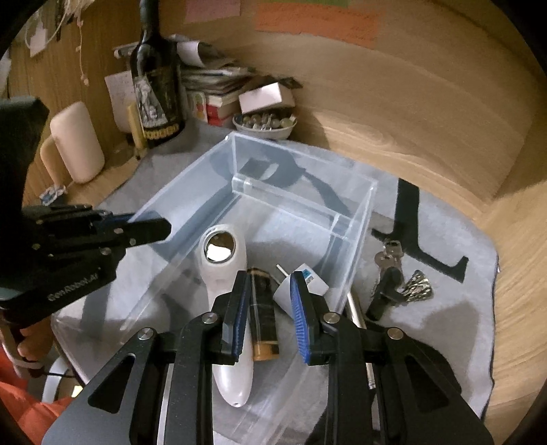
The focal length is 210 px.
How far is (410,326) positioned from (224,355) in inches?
7.68

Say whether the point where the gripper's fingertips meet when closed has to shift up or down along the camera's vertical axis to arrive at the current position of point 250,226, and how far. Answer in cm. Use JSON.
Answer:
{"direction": "up", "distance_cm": 3.7}

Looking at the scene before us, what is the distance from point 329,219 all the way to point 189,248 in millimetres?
155

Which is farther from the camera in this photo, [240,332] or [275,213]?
[275,213]

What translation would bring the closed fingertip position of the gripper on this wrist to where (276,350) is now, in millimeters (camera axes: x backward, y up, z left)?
(-10, -56, -6)

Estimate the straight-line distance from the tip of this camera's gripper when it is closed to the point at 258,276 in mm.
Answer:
40

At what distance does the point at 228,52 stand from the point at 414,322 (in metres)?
0.516

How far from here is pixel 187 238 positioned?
0.215 metres

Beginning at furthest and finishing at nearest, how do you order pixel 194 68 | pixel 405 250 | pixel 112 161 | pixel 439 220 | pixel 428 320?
pixel 112 161 → pixel 194 68 → pixel 439 220 → pixel 405 250 → pixel 428 320

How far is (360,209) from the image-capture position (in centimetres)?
19.0

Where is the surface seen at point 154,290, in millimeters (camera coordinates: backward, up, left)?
(-176, -60, 109)

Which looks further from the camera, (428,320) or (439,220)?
(439,220)

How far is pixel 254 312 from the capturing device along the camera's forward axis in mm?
151

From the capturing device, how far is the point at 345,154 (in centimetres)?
35.7

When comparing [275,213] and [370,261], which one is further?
[275,213]

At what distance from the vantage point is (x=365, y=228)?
0.145 m

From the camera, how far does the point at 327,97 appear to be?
0.989 ft

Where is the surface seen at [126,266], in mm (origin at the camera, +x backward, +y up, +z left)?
(-188, -42, 152)

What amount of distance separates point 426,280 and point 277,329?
0.158 m

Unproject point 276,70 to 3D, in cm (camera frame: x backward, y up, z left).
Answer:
(-30.1, 28.1, -1.5)

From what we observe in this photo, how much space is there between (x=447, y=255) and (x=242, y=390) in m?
0.296

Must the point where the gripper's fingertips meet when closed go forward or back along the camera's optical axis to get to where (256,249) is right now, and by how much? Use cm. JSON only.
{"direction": "forward", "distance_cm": 8.4}

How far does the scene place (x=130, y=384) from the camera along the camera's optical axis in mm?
41

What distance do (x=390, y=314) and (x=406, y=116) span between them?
0.296m

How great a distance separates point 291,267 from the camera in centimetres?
20.3

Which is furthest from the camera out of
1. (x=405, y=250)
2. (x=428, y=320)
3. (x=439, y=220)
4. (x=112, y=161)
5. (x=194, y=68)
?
(x=112, y=161)

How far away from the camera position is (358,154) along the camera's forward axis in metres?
0.345
